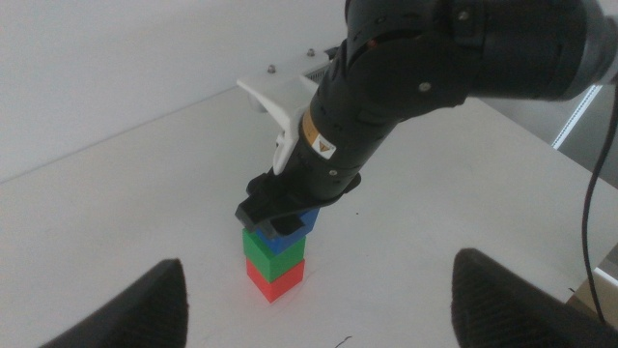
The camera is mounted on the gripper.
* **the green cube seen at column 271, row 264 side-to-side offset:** 0.042 metres left
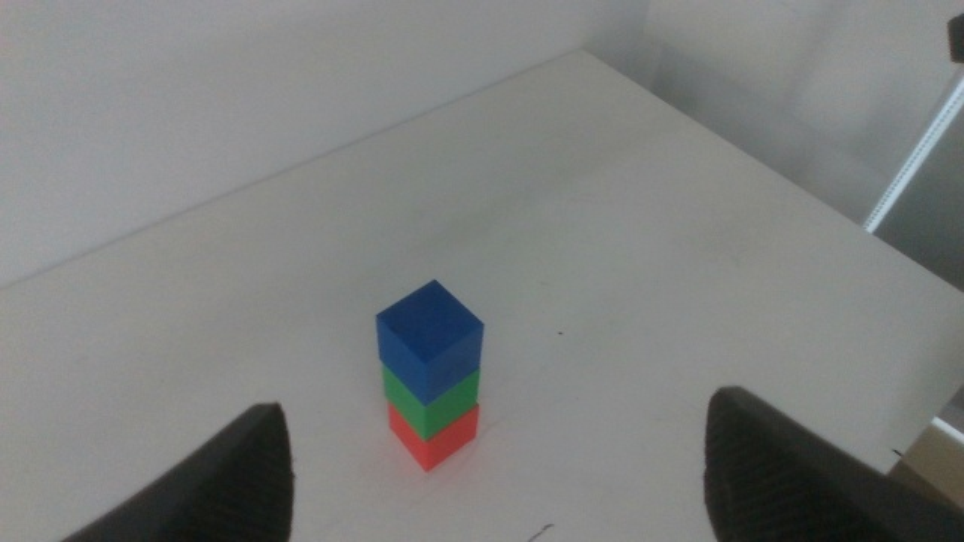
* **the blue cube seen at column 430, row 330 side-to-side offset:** 0.037 metres left
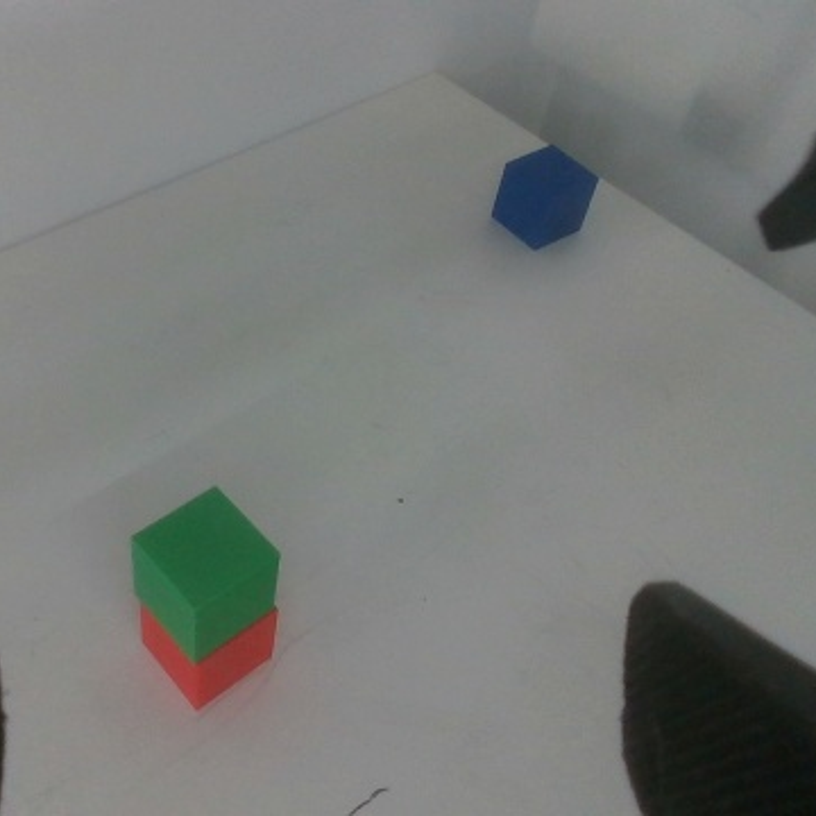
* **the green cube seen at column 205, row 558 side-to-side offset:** 0.041 metres left
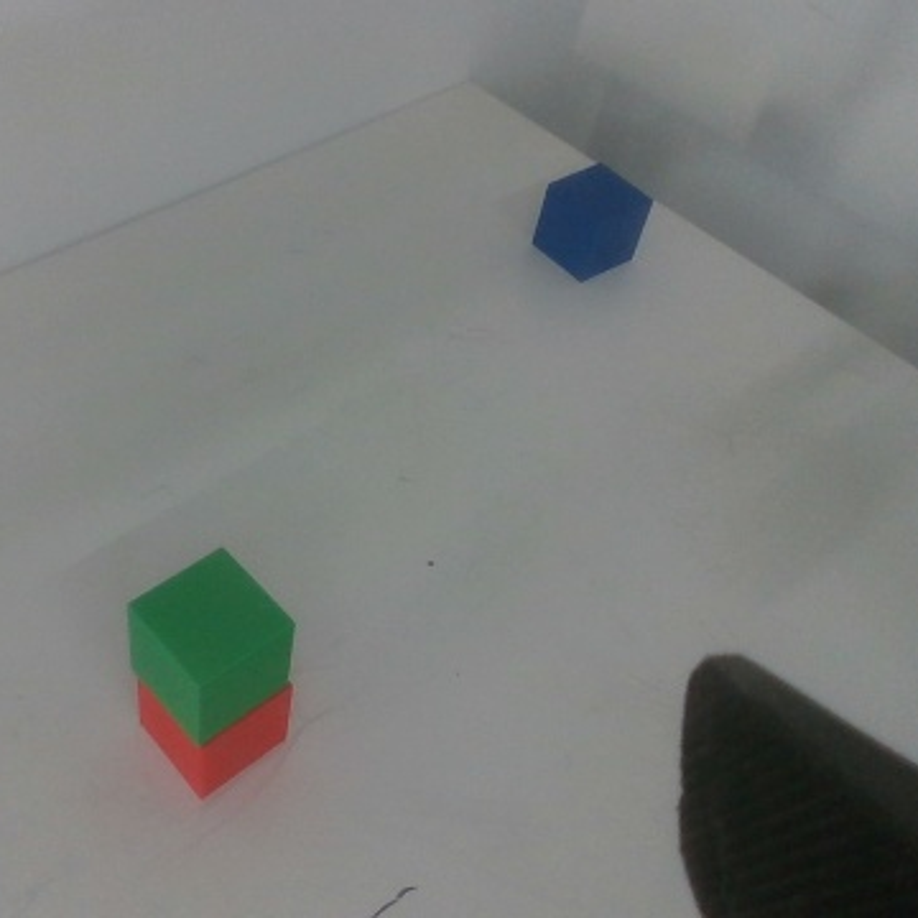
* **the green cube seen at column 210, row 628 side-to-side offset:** 0.041 metres left
